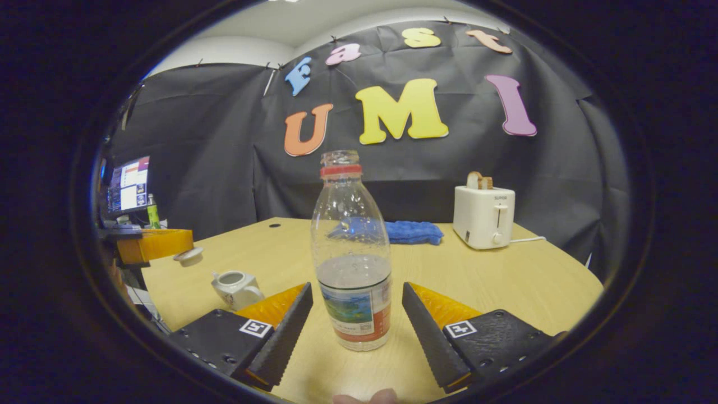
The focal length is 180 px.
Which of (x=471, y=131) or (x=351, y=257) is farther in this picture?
(x=471, y=131)

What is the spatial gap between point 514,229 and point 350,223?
654mm

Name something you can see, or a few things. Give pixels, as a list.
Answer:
- pale teapot lid (189, 256)
- wooden table (505, 286)
- open white teapot (235, 288)

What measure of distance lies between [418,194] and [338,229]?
22.64 inches

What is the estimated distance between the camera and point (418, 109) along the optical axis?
586 mm

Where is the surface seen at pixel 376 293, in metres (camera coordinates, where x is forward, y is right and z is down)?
(0.126, 0.012, 0.078)

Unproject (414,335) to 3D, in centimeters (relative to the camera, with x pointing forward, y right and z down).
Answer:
(16.2, 6.8, 18.5)

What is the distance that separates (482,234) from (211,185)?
4.401 ft

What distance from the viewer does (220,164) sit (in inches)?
34.28

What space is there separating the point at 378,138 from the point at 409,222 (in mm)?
394

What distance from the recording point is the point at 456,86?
1.596 feet

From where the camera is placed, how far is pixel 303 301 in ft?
0.375

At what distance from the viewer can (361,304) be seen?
0.123 meters

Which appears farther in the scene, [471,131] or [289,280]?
[471,131]

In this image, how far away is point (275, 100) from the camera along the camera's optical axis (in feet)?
3.191

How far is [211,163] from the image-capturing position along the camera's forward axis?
819 millimetres

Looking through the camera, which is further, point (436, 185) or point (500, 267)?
point (436, 185)

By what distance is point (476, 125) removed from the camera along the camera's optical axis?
0.486m
